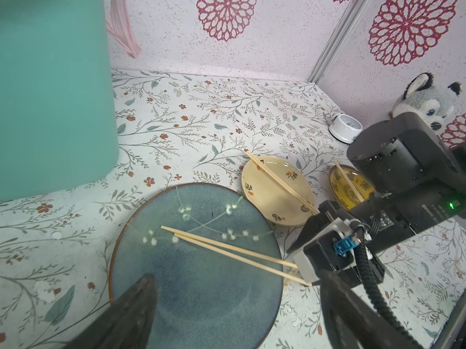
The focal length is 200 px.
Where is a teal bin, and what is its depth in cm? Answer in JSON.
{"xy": [46, 138], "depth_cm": 20.4}
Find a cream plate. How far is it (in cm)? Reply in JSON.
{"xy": [281, 208], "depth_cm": 36.1}
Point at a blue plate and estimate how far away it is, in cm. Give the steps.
Location: (219, 296)
Edges: (110, 266), (252, 266)
Apparent span = 252 − 110 = 142 px
Real span ≈ 16.8 cm
Depth = focal length × real span ÷ apparent span = 200 × 16.8 ÷ 142 = 23.7 cm
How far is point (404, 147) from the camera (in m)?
0.17
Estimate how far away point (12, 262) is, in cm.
21.2
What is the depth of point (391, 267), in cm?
36.9
